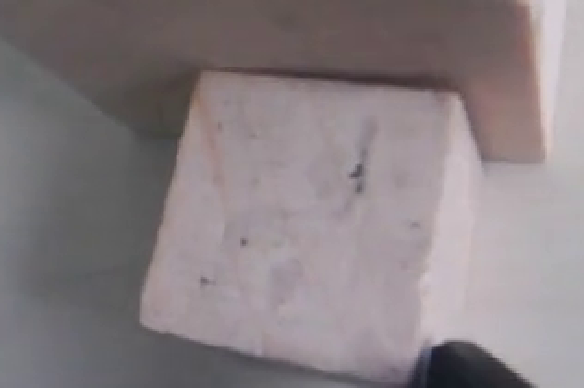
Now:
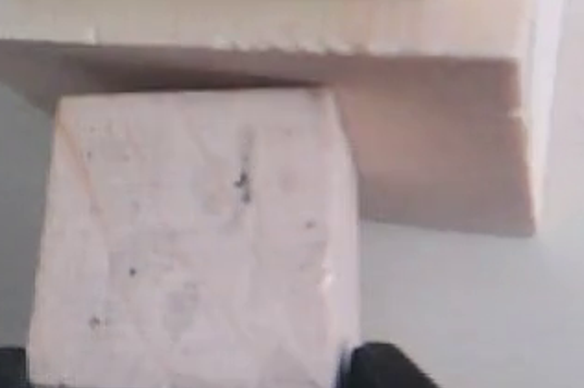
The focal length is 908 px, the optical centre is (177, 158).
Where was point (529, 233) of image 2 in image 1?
[541, 157]
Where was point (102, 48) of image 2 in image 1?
out of view
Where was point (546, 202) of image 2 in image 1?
[557, 121]
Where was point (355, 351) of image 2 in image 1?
on the gripper
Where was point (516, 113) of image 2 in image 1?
out of view
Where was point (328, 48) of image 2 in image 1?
out of view
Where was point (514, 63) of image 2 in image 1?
out of view
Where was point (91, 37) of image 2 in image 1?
out of view
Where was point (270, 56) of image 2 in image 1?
out of view
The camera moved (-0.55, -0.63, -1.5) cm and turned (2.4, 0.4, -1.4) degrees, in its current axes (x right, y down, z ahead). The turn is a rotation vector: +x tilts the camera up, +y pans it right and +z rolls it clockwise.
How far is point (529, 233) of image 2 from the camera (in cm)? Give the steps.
In image 1: (541, 157)
Lens distortion: small
Corrected for the turn = (541, 157) rotated by (-2.4, -0.4, 1.4) degrees = (533, 204)
Parallax in y = 204 − 233 = -29 px
Pixels from centre = 204 − 158 = 46 px
Depth = (focal length × move down − pixels from centre × move ahead) ÷ parallax = (908 × (-0.63) − 46 × (-1.5)) ÷ (-29) = (-572.04 − (-69)) ÷ (-29) = -503.04 ÷ (-29) = 17.3 cm
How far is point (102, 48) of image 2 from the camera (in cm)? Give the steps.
In image 1: out of view, so can't triangulate
Estimated depth ≈ 11.8 cm
